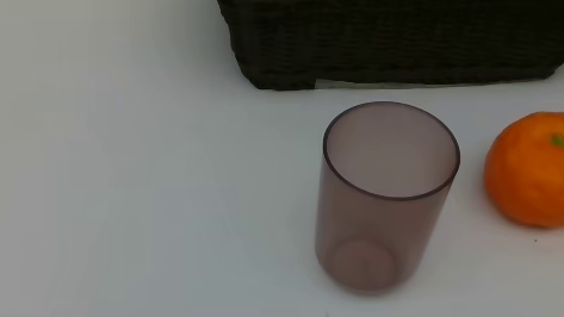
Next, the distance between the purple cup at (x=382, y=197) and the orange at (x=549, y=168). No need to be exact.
Approx. 0.14 metres
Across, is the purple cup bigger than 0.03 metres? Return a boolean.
True
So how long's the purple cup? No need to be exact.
Approx. 0.11 metres
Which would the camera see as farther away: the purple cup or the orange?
The orange
